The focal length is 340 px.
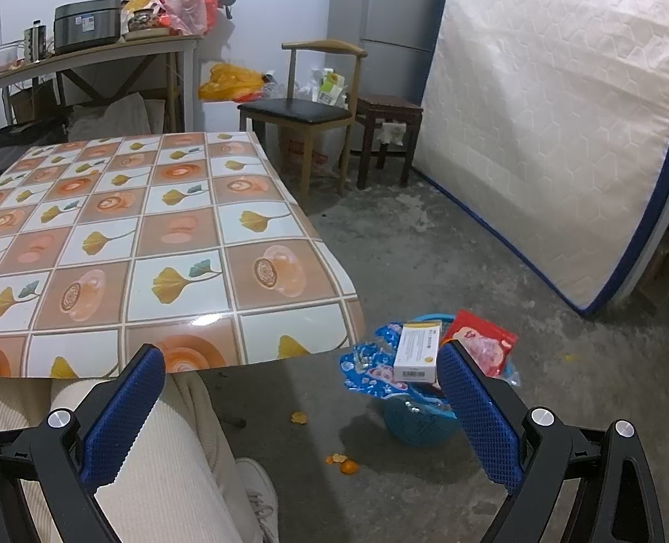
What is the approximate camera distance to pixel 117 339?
0.786 ft

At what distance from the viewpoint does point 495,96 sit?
4.558 feet

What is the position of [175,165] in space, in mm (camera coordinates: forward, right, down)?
(536, -283, -190)

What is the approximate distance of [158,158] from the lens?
562 millimetres

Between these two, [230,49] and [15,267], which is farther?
[230,49]

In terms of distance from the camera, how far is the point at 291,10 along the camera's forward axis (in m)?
1.920

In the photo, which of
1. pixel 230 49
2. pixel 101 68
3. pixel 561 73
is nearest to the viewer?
pixel 561 73

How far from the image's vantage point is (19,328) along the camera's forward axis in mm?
210

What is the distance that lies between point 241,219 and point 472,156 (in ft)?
5.205

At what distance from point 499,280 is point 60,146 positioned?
1.568 m

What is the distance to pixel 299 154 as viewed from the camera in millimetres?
1714

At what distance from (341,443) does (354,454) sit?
0.039 meters

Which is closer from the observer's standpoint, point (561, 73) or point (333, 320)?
point (333, 320)

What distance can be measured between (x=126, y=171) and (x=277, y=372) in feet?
1.907

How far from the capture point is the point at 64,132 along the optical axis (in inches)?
44.78

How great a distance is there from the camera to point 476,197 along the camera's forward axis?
1639mm

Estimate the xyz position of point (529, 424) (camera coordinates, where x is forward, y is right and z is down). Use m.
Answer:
(0.068, 0.050, 0.038)

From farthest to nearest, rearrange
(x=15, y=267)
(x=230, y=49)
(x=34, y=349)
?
(x=230, y=49) → (x=15, y=267) → (x=34, y=349)

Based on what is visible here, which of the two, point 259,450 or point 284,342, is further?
point 259,450

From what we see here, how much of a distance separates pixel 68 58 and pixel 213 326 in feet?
3.995

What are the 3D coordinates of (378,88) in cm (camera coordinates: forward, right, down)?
(191.7, 30.9, -116.0)

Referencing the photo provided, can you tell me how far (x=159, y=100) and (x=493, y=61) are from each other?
1753mm

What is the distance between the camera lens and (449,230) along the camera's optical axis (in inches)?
59.80
